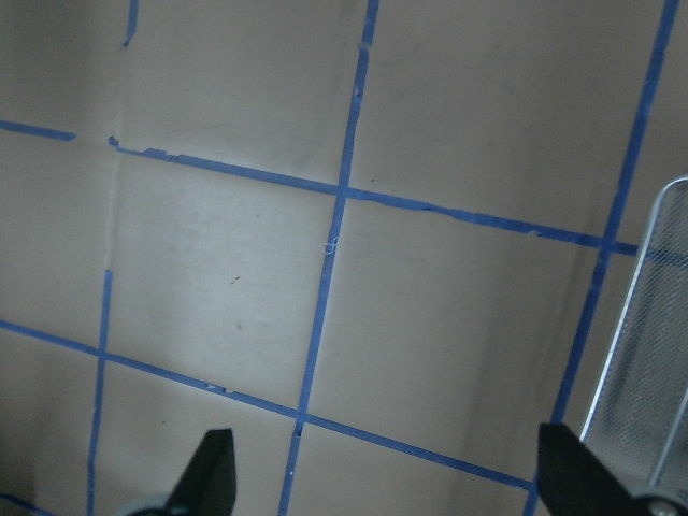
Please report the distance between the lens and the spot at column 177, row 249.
52.9 cm
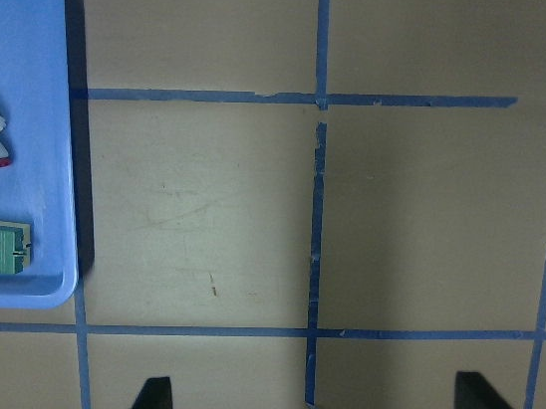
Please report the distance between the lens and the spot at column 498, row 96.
43.6 cm
